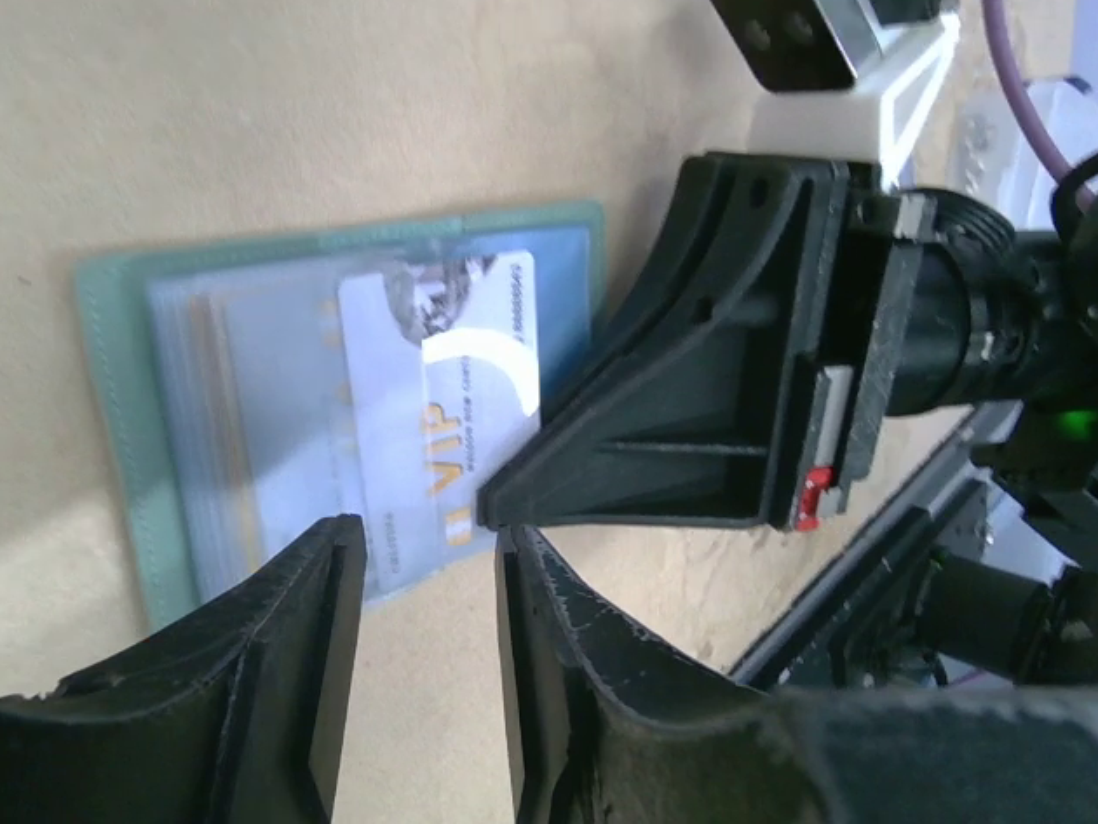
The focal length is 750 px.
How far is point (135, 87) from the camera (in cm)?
15.7
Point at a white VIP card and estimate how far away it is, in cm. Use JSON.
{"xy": [438, 319], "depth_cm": 21.6}
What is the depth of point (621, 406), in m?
0.208
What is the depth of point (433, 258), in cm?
21.2
